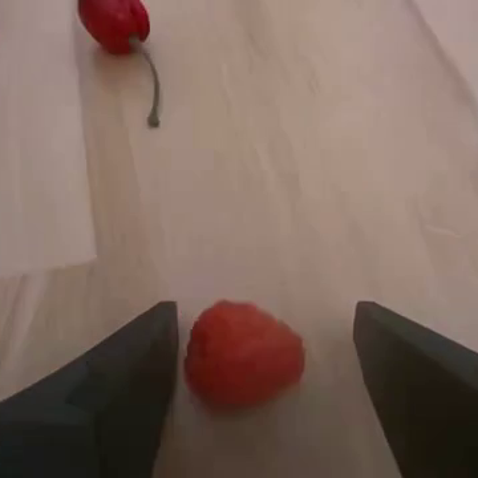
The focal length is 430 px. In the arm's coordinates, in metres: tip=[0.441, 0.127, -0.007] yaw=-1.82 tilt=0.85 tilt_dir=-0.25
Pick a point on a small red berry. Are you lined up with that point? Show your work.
Small red berry: pixel (244, 351)
Spot straight below the gripper: (272, 314)
Offset right in the picture: about -0.007 m
Offset up in the picture: about -0.011 m
Picture right, in the arm's axes = (cos(yaw), sin(yaw)) = (cos(-1.82), sin(-1.82)) = (-0.247, -0.969)
Picture up, in the arm's axes = (-sin(yaw), cos(yaw)) = (0.969, -0.247)
Move = offset right * picture right + offset up * picture up = -0.007 * (-0.247, -0.969) + (-0.011) * (0.969, -0.247) = (-0.009, 0.009) m
Target = tip + move = (0.441, 0.127) + (-0.009, 0.009) = (0.432, 0.136) m
Distance to move = sqrt((-0.009)^2 + 0.009^2) = 0.013 m
Lined up (within 0.02 m)? 0.013 < 0.02, so yes
